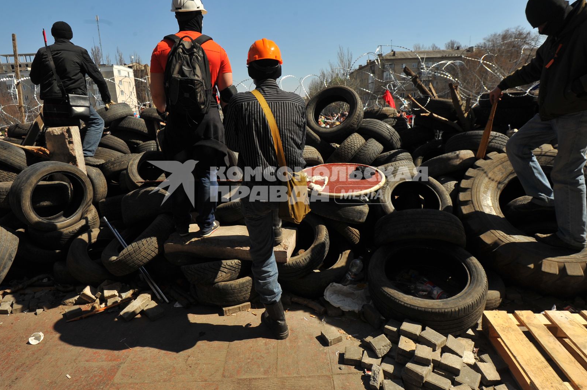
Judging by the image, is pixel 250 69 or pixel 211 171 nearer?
pixel 250 69

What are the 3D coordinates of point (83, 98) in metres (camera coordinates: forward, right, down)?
(5.66, -3.46, -1.59)

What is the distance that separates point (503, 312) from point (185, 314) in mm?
3125

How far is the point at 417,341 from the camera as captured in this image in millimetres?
3054

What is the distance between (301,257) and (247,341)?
102 cm

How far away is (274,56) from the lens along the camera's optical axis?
2.89 m

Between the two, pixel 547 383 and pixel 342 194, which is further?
pixel 342 194

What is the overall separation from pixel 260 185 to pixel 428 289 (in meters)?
2.27

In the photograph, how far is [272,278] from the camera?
10.5ft

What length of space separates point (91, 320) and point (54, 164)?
2156 mm

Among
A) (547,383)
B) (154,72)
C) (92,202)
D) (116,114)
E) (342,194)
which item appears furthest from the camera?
(116,114)

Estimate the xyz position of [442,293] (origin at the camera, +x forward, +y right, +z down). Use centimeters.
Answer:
(378, 157, 104)

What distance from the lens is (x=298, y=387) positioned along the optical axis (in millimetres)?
2744

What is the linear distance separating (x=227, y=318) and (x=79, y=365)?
134 cm

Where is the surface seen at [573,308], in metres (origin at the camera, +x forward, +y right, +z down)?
(3.64, 2.82, 1.14)

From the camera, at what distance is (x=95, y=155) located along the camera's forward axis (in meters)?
6.14

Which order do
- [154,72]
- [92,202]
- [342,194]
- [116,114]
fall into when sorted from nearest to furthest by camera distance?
[154,72] → [342,194] → [92,202] → [116,114]

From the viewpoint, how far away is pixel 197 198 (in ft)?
12.5

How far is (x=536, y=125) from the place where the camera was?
378 centimetres

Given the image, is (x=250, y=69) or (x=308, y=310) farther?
(x=308, y=310)

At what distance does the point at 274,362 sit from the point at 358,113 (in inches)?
183

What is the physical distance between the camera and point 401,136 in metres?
7.18

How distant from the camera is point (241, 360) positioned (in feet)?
9.98
